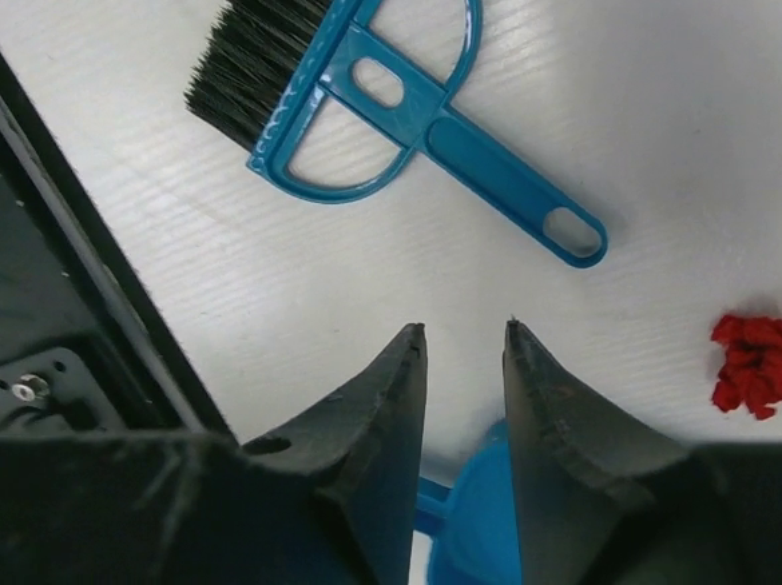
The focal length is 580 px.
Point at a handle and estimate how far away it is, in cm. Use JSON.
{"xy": [461, 147], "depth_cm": 20.2}
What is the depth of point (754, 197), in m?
0.193
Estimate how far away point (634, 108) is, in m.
0.189
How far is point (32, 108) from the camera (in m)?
0.235
